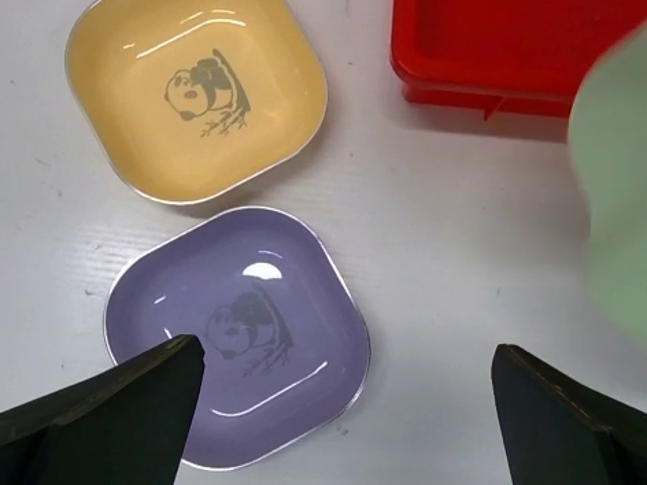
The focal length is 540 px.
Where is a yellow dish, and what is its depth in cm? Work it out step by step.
Position in the image: (196, 77)
Endpoints: (95, 130), (298, 25)
Size in pixels = √((298 − 95)² + (130 − 25)²) = 229 px
Real size ≈ 14.3 cm
Distance = focal length × real size / size in pixels = 540 × 14.3 / 229 = 33.7 cm
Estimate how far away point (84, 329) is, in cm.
35.0
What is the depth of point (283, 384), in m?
0.357
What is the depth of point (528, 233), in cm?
37.9
